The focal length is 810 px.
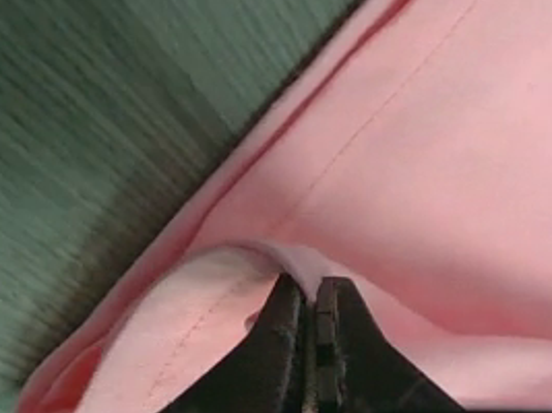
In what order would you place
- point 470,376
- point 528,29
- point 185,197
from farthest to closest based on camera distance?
point 470,376 > point 528,29 > point 185,197

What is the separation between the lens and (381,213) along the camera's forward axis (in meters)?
0.205

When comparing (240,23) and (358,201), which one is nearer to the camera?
(240,23)

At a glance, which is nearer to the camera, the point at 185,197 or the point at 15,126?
the point at 15,126

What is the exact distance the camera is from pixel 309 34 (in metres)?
0.154

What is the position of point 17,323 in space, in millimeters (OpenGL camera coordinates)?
(-49, -22, -158)

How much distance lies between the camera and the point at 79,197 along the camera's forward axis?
14.7cm

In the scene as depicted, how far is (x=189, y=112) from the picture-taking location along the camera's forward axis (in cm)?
14.9

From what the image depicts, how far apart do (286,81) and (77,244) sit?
0.165ft

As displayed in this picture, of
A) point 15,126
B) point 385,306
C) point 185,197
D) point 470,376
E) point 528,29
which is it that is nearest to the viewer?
point 15,126

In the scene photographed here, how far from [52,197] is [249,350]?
0.188 ft

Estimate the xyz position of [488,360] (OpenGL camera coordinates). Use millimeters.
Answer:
(76, -55, -286)

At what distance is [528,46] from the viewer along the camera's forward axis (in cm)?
19.5

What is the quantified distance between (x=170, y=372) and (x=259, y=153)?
5.4 cm

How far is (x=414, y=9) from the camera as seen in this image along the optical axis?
6.45 inches

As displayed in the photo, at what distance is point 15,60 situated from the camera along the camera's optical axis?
124 mm

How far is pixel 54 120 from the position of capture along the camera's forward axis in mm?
134

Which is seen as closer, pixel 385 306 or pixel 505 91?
pixel 505 91

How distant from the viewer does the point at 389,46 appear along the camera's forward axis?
0.165 m

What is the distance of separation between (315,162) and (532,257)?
0.133 meters

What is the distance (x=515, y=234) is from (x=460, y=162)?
59 mm

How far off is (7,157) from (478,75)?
111 mm

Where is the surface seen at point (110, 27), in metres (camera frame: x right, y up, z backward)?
(-0.026, 0.028, -0.129)
